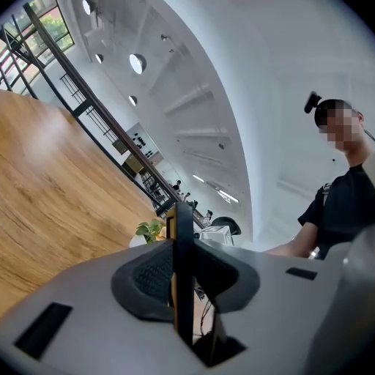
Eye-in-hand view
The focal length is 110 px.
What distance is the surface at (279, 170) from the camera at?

I'd estimate 92 in.

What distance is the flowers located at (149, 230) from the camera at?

I'd estimate 12 in.

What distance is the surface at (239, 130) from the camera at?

I'd estimate 52 in.

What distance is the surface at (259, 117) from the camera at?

I'd estimate 55 in.

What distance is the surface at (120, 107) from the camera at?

I'd estimate 156 in.

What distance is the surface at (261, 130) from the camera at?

I'd estimate 61 in.

